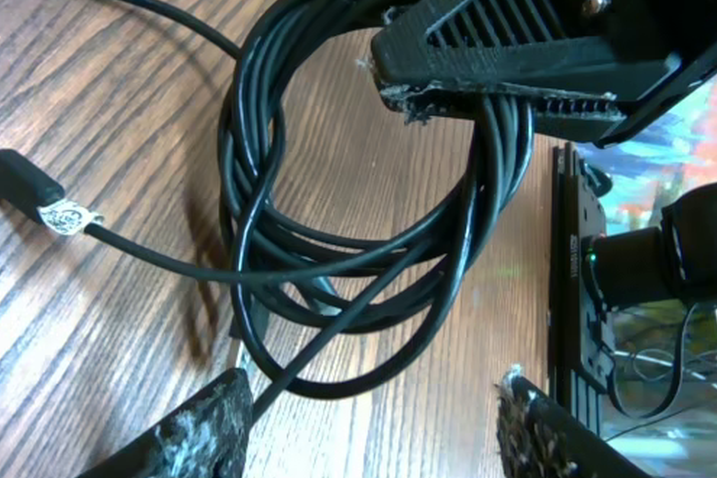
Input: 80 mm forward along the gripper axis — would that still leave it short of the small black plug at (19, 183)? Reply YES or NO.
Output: NO
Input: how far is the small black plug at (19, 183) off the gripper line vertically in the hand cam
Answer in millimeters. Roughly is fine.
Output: up by 26 mm
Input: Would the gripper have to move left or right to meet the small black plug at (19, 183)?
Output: left
